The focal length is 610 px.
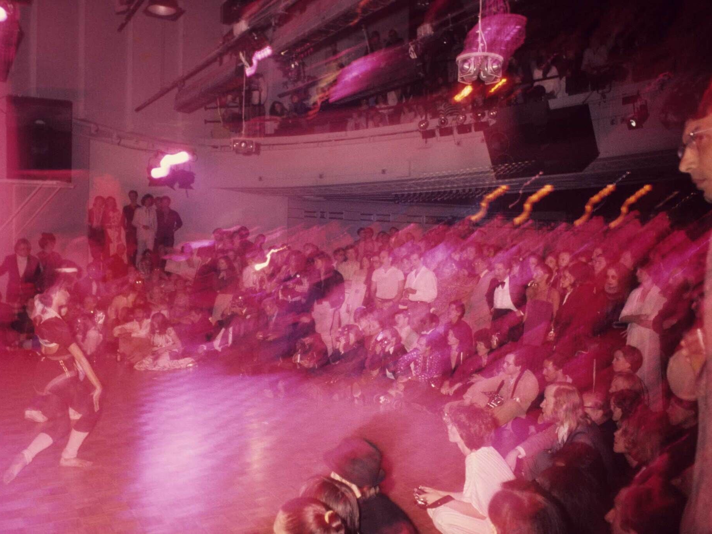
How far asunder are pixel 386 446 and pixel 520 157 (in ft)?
15.7

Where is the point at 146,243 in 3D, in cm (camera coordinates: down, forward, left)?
(-43, 1118, 389)

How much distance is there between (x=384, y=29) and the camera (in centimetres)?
1234

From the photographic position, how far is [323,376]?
6.53 metres

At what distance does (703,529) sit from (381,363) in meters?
5.42

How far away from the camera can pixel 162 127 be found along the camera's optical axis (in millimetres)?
12069

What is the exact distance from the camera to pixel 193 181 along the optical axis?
39.6 feet

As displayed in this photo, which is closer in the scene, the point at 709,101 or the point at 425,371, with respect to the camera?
the point at 709,101

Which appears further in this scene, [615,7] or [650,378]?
[615,7]

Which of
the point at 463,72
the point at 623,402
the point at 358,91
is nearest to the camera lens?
the point at 623,402

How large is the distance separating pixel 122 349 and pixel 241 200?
19.1 ft

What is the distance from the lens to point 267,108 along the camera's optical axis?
12584 mm

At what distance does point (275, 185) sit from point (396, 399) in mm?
7010

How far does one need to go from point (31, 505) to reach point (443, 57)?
28.2 feet

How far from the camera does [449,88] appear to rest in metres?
9.32

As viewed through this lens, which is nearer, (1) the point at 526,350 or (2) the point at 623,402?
(2) the point at 623,402

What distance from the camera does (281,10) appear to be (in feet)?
21.4

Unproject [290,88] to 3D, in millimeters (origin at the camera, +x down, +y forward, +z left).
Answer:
(-3645, 12321, 1326)

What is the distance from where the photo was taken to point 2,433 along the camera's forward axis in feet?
16.5

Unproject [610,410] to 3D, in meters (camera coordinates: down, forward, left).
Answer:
(0.92, 3.94, -1.64)

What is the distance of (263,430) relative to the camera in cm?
536

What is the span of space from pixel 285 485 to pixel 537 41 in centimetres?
723

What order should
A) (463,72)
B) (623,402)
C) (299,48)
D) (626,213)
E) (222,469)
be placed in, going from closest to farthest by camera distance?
(623,402) < (222,469) < (463,72) < (299,48) < (626,213)
